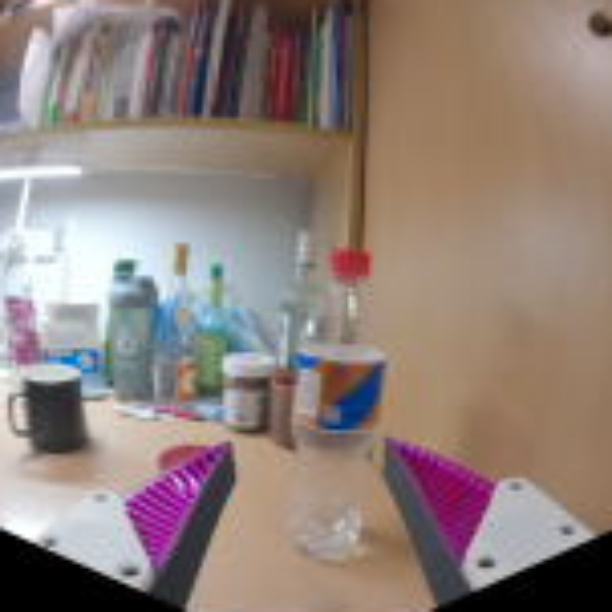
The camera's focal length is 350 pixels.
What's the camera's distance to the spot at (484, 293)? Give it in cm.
26.6 centimetres.
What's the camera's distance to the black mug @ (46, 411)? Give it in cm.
33.3 centimetres.
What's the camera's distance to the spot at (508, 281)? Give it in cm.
23.7 centimetres.
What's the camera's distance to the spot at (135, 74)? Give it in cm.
48.4 centimetres.
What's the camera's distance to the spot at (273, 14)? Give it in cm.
56.2 centimetres.
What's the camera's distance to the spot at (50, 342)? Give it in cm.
55.2 centimetres.
